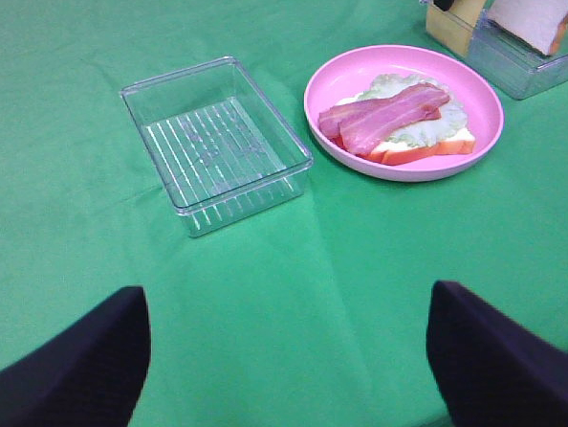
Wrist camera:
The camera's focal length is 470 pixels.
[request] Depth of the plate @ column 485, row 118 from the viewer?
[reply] About 0.511 m.
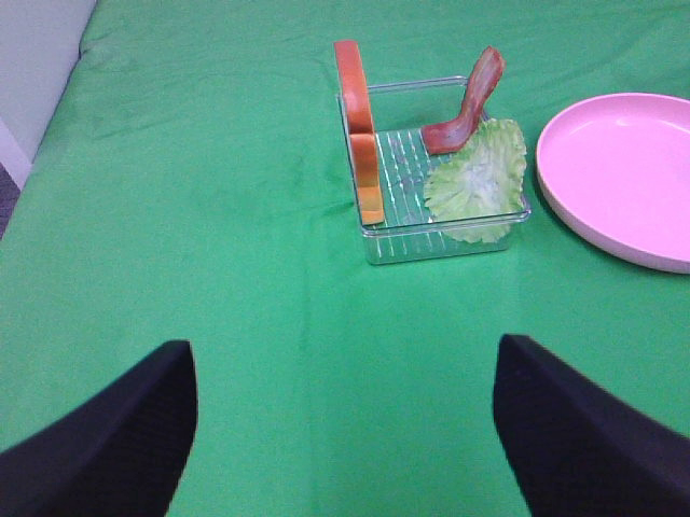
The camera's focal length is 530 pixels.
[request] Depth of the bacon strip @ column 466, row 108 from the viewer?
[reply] About 0.522 m.
